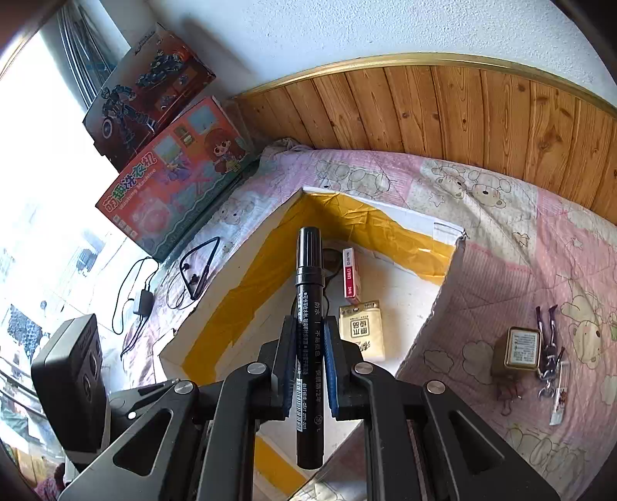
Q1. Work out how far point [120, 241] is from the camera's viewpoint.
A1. 88.9 cm.

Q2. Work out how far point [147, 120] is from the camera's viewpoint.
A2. 49.1 cm.

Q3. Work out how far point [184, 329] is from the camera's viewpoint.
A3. 25.7 cm.

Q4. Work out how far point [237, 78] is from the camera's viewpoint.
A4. 52.3 cm.

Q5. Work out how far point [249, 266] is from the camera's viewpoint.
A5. 30.9 cm.

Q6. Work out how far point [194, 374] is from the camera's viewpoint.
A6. 27.4 cm.

